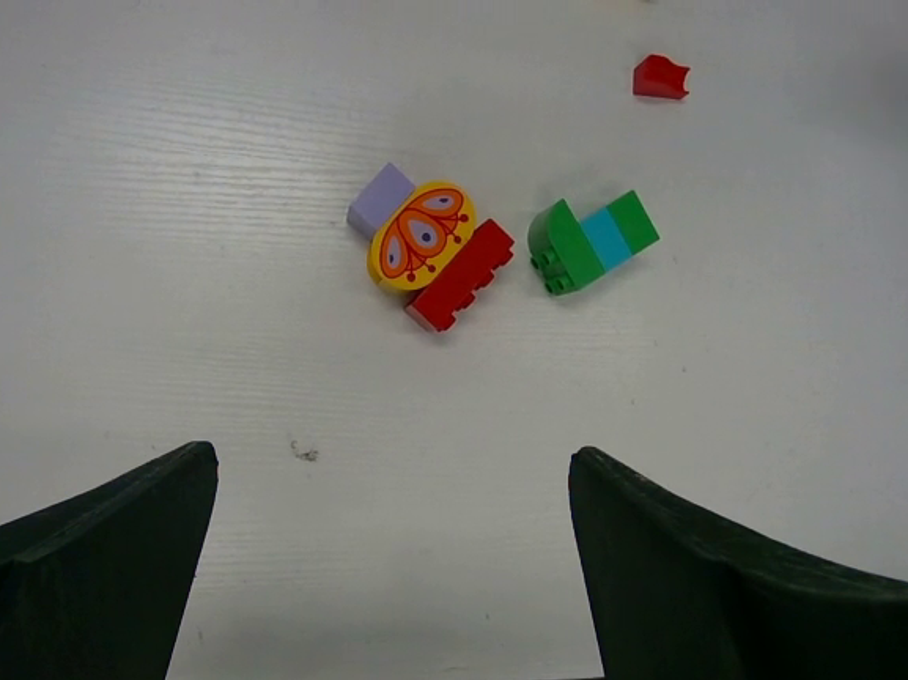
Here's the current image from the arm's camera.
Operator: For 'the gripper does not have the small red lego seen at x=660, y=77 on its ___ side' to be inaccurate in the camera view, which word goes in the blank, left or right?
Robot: Right
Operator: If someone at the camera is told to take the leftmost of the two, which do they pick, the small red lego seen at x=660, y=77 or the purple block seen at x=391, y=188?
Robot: The purple block
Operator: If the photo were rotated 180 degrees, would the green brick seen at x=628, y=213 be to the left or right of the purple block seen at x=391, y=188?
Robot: Left
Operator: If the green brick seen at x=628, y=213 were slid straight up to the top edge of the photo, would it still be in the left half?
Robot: No
